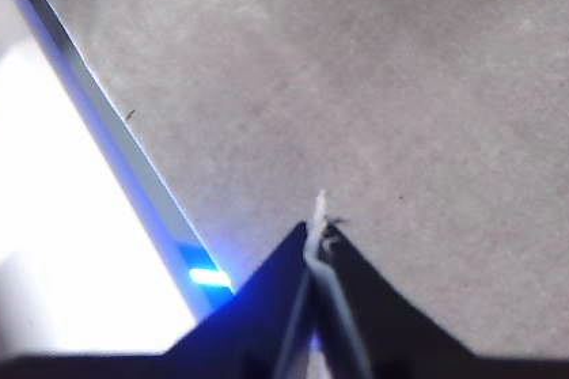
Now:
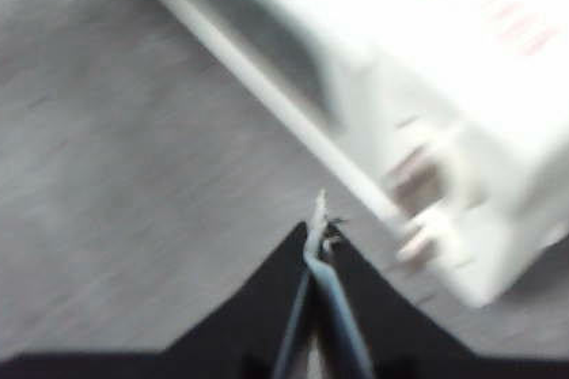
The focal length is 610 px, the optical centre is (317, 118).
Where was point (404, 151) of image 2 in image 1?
out of view
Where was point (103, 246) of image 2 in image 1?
[310, 36]
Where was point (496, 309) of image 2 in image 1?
out of view
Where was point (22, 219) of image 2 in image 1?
[230, 19]
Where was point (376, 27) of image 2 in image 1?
out of view
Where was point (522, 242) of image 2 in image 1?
out of view
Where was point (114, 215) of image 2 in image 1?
[315, 5]
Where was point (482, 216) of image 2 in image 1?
out of view
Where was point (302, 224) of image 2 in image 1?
on the gripper
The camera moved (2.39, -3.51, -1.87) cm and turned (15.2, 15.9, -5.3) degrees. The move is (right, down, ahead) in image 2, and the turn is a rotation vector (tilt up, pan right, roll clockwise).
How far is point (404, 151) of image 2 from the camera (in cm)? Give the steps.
Match in image 1: out of view, so can't triangulate
Depth by eye ~ 22.8 cm
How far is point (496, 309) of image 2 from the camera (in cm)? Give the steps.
Match in image 1: out of view, so can't triangulate
Depth by eye ~ 32.8 cm
